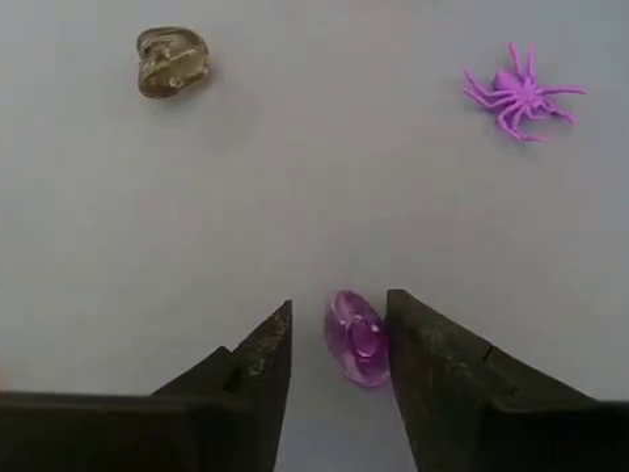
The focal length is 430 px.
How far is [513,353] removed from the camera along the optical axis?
4.21 inches

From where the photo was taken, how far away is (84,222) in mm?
117

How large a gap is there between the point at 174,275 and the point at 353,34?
0.307 feet

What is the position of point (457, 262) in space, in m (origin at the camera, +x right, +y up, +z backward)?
(0.038, -0.007, -0.114)

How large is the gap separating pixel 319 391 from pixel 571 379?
0.061 metres

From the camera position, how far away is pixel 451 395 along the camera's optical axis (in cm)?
7.1

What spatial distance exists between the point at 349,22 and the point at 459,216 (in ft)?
0.239

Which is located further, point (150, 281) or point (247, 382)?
point (150, 281)

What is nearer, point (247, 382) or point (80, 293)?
point (247, 382)

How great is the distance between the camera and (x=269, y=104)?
12.9 cm

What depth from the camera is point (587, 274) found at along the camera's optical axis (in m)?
0.113

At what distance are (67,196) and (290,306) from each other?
7.6cm

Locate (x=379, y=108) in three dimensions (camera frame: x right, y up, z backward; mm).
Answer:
(19, 38, -129)

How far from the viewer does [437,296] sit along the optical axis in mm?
111

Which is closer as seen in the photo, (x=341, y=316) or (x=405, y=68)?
(x=341, y=316)

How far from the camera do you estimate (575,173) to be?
0.400 ft

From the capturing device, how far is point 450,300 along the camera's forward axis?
111 mm

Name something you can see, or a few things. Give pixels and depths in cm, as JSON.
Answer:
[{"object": "tabletop", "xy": [258, 171], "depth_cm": 12.2}]
